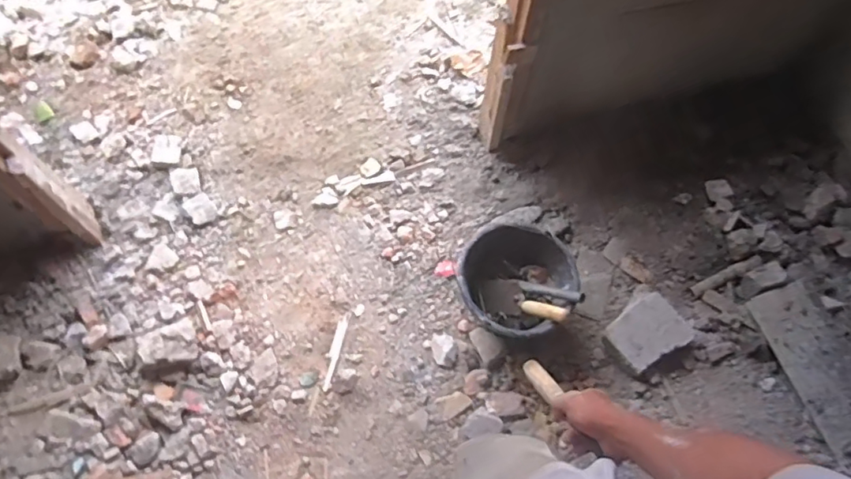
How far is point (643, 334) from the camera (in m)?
1.365
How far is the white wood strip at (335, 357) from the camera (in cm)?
142.8
